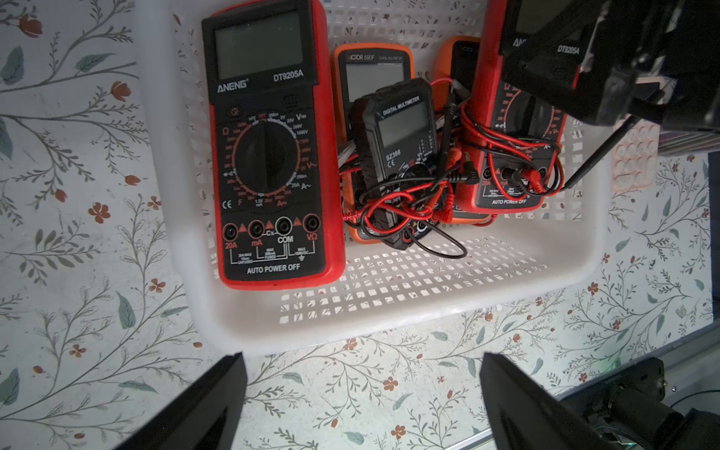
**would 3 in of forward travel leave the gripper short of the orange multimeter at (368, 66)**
yes

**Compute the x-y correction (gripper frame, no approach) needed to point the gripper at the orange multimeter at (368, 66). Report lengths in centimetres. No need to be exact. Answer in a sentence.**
It's 1 cm right and 10 cm up in the gripper's frame.

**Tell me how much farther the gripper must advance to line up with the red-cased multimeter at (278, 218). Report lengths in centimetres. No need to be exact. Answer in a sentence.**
The remaining forward travel before the fingers are even with the red-cased multimeter at (278, 218) is 9 cm.

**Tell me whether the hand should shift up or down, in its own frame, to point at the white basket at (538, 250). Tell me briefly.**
Move down.

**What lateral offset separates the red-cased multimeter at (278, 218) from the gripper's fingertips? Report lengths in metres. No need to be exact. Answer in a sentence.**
To be in line with the red-cased multimeter at (278, 218), the fingertips should slide 0.05 m left.

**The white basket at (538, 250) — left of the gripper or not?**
no

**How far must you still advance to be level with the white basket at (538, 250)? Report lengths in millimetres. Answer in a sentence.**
Counting only the direction the gripper points, the white basket at (538, 250) is ahead of the jaw tips by 174 mm.

